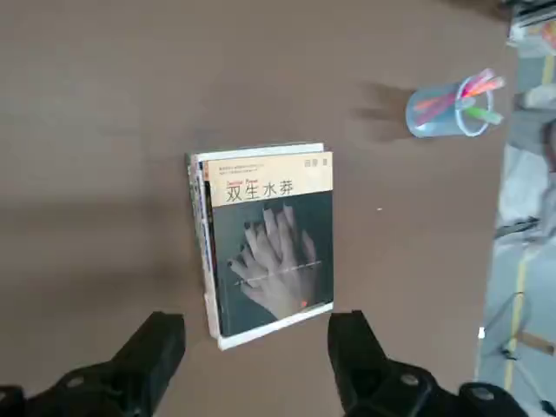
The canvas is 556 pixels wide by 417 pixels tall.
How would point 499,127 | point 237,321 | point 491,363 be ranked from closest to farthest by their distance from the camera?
point 237,321 → point 499,127 → point 491,363

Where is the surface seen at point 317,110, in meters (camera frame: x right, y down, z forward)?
(0.053, -0.146, 0.484)

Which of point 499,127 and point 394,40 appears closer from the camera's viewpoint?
point 394,40

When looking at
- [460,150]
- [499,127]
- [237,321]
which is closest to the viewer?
[237,321]

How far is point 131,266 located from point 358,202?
0.35 m

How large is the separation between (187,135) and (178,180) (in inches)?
2.14

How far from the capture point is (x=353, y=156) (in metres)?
0.53

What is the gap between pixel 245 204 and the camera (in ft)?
1.29

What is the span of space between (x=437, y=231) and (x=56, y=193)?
0.64 metres

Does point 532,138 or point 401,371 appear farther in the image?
point 532,138

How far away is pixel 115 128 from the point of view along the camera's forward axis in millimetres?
356

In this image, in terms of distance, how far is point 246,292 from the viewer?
408mm

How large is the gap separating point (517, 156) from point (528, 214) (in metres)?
0.21

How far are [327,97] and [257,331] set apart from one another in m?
0.34

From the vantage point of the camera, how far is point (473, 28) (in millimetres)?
637

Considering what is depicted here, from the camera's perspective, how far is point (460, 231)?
2.325ft

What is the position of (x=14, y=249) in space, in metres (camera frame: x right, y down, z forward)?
(-0.261, 0.037, 0.326)

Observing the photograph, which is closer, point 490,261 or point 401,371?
point 401,371

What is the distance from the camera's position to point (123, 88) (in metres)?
0.35

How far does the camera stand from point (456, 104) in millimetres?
493

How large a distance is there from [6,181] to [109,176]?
8.8 centimetres

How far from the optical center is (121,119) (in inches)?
14.10

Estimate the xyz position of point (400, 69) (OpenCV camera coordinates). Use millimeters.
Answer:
(198, -238, 554)
